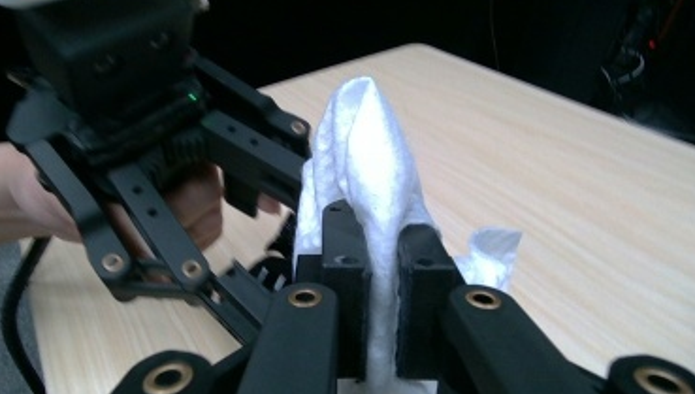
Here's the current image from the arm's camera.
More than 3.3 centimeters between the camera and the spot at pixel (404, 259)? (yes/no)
Yes.
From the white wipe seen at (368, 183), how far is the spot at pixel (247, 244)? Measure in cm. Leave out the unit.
25.6
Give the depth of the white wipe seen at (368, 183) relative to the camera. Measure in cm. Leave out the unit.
9.2
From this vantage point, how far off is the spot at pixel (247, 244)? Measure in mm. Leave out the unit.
330
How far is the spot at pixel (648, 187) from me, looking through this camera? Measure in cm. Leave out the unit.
39.1
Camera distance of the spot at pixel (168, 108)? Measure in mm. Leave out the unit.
143
